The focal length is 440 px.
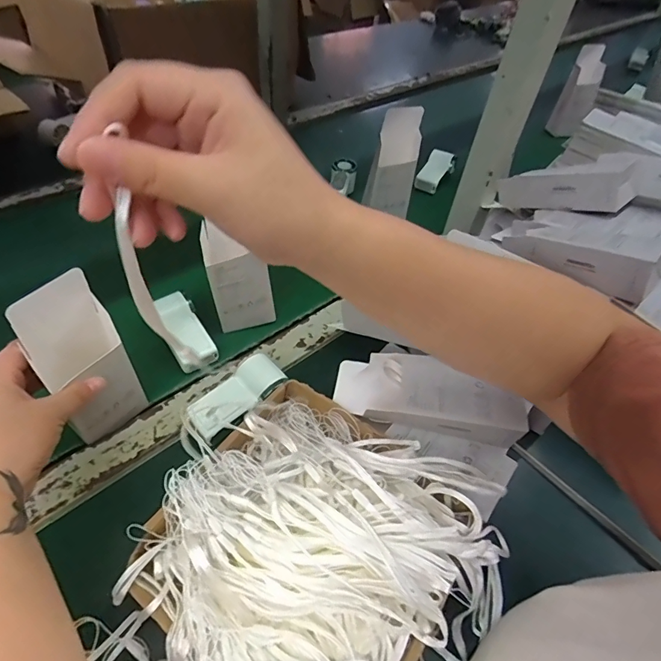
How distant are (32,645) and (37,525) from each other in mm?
145

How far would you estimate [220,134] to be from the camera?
0.573 ft

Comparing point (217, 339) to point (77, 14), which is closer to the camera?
point (217, 339)

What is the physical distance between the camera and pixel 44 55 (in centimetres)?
82.0

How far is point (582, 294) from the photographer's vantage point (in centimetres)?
26.9

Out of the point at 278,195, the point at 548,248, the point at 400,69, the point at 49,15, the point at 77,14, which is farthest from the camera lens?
the point at 400,69

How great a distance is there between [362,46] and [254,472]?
1387 millimetres

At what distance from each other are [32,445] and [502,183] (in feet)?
1.748

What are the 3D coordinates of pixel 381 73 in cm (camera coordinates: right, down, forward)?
(15.7, -79.4, 134.9)

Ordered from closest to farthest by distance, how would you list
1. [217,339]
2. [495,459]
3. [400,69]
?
[495,459]
[217,339]
[400,69]

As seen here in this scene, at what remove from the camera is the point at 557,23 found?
43.1 centimetres

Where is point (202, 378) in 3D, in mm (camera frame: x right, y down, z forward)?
(-131, 49, 444)

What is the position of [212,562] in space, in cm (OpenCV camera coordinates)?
(-7.3, 14.4, 26.8)

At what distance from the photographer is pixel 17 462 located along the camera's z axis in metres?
0.268

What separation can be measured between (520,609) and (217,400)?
279mm

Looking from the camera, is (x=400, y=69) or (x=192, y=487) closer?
(x=192, y=487)

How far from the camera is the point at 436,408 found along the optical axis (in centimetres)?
34.8

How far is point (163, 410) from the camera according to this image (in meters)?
0.413

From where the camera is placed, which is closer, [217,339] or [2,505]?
[2,505]

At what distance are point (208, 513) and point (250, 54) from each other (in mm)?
775

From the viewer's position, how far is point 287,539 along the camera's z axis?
0.911 feet

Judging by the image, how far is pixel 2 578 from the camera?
224mm

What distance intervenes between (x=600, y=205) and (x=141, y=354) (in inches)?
19.91
